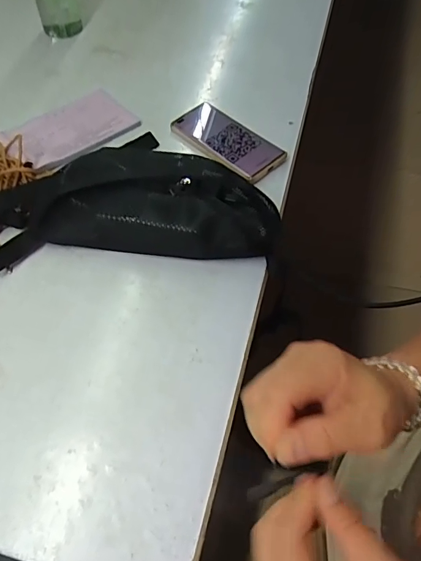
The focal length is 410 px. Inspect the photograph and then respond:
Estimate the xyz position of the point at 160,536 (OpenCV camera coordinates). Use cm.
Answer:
(-4.2, 21.5, 32.3)

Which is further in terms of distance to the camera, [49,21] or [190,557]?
[49,21]

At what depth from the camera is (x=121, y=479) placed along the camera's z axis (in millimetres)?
345

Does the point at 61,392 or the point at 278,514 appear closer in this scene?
the point at 278,514

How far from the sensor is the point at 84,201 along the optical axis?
476 mm

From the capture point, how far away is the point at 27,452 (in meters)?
0.355

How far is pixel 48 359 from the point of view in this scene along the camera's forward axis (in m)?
0.410

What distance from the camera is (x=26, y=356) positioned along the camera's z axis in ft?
1.345

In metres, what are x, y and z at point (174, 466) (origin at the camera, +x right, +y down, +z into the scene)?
(-0.032, 0.169, 0.353)

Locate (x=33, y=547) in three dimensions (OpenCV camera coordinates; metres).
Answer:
(-0.146, 0.220, 0.312)

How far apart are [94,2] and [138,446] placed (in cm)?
102.8

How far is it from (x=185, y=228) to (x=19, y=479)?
0.294m

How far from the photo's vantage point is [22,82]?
70.5 centimetres

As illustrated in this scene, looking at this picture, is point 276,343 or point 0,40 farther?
point 0,40

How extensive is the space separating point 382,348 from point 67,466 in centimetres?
42.4

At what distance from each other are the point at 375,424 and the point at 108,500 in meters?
0.236

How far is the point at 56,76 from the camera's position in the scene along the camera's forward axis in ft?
2.363

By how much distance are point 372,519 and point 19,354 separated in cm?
36.3

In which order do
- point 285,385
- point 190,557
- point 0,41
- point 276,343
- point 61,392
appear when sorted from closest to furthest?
point 285,385 < point 190,557 < point 61,392 < point 276,343 < point 0,41

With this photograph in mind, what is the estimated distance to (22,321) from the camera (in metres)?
0.434

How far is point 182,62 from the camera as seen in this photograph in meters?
0.839

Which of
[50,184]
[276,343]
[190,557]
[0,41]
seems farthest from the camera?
[0,41]

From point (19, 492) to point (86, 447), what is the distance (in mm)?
66
